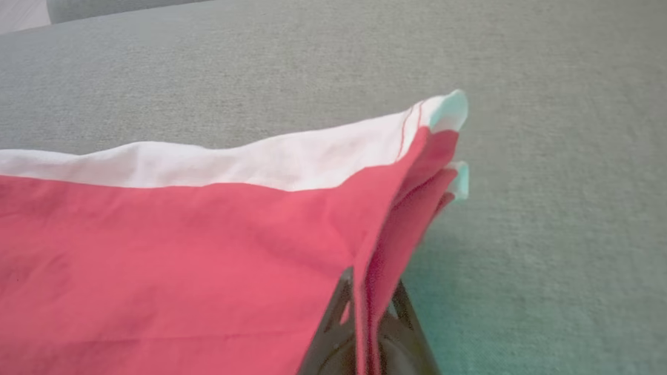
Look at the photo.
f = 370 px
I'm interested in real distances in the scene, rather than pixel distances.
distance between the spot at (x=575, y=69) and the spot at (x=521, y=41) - 4.1 cm
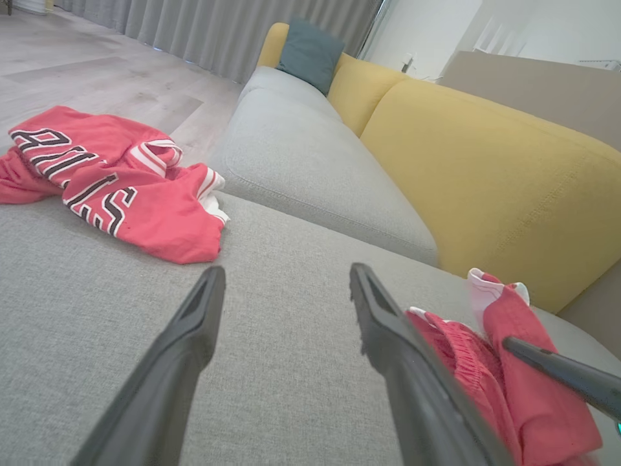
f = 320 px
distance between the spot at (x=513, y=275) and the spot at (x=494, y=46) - 152.1 cm
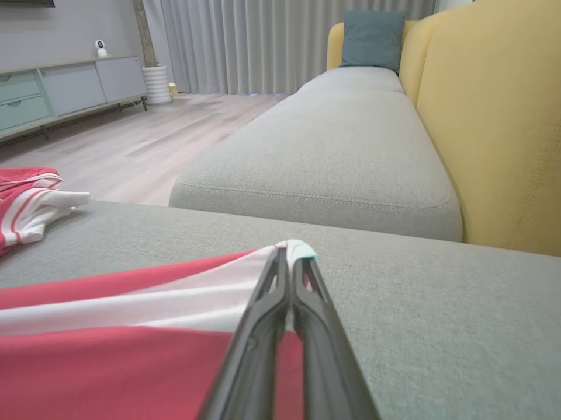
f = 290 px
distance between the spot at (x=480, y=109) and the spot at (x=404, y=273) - 43.5 cm
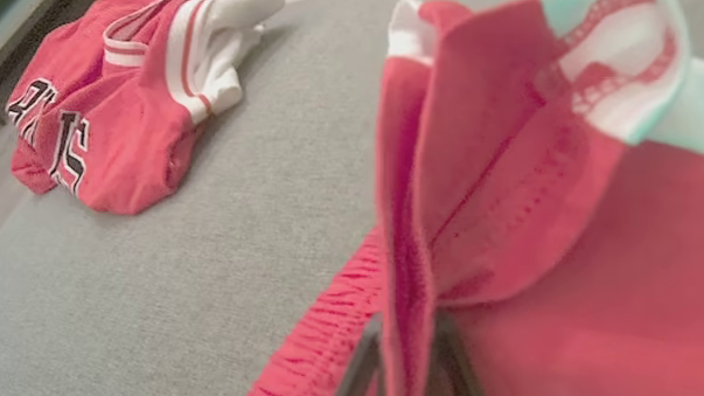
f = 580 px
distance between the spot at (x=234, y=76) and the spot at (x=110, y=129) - 8.5 cm
